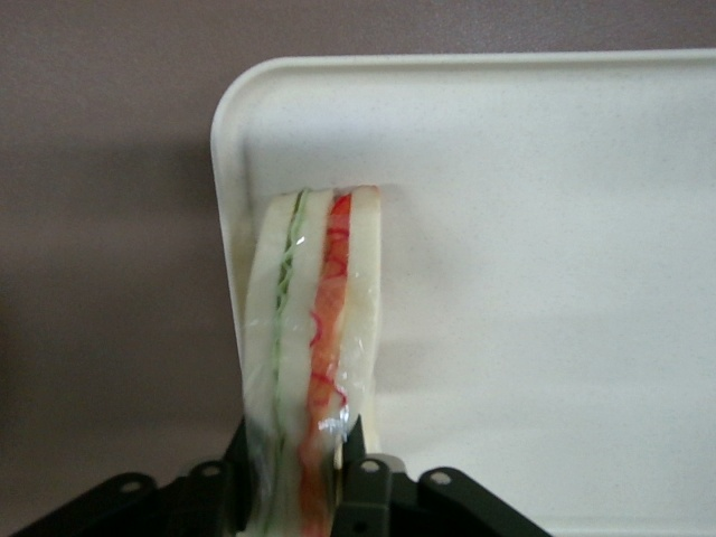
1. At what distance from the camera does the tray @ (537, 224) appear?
It's about 7.8 in away.
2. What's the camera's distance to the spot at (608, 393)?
I'd say 8.9 in.
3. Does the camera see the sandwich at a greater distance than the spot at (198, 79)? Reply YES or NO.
NO
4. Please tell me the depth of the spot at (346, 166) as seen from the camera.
Roughly 7.5 in.
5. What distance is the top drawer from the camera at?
I don't see a top drawer.
